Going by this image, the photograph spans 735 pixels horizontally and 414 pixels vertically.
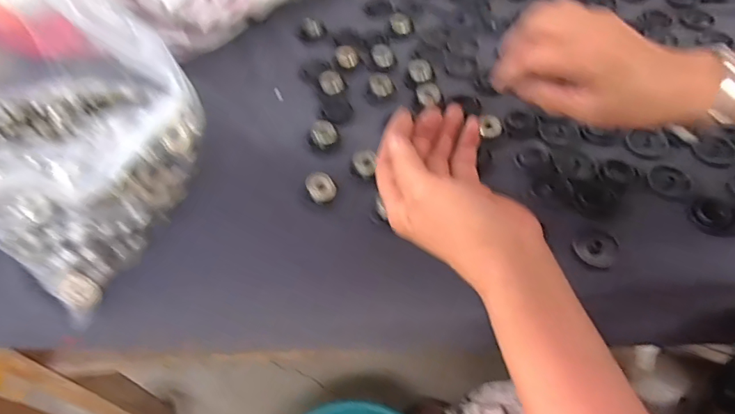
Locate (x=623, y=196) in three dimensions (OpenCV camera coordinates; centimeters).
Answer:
(20.8, -0.8, 39.0)

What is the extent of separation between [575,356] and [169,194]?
0.998ft

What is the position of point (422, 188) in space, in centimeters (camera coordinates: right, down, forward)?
(3.2, -1.1, 28.3)

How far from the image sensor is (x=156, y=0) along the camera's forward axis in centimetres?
41.6

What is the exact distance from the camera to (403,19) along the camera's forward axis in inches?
21.01

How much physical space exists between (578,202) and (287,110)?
0.28 m

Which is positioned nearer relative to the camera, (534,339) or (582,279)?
(534,339)

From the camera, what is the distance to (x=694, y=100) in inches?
12.35

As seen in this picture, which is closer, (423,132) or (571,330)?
(571,330)

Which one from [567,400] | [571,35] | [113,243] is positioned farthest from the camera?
[113,243]

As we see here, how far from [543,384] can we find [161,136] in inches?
11.65

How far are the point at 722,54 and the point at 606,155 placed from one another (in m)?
0.12

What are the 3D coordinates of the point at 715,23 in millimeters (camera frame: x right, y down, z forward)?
(377, -198, 522)

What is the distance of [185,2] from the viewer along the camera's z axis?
0.45 m

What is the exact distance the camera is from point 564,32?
32.8cm

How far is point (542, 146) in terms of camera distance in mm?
429

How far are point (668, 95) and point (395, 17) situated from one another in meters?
0.30

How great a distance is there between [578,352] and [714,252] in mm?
179

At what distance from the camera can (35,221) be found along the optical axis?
0.34 m

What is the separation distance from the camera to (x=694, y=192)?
1.278ft

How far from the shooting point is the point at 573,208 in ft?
1.26

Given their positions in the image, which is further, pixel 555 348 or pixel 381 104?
pixel 381 104

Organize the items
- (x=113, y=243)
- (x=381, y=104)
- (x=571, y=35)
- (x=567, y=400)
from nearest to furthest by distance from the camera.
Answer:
(x=567, y=400) → (x=571, y=35) → (x=113, y=243) → (x=381, y=104)
